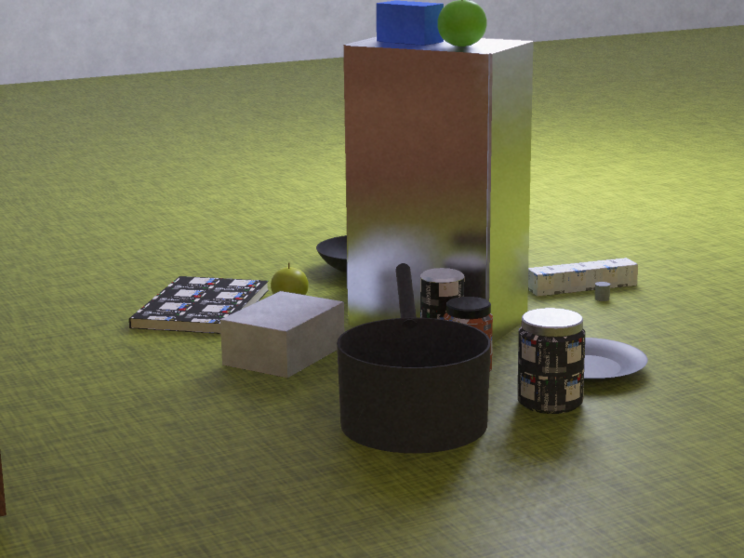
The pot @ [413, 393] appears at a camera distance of 5.7 feet.
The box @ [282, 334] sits 6.6 feet from the camera.
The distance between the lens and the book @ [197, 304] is 7.6 feet.
